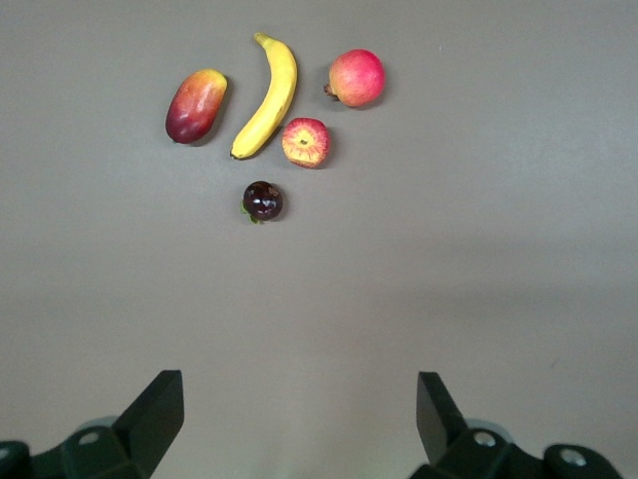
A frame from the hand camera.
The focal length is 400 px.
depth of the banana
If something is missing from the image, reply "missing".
58.5 centimeters

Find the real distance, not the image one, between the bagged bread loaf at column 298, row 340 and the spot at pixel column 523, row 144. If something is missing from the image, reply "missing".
missing

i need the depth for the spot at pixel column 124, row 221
66.9 centimeters

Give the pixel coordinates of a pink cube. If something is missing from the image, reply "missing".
missing

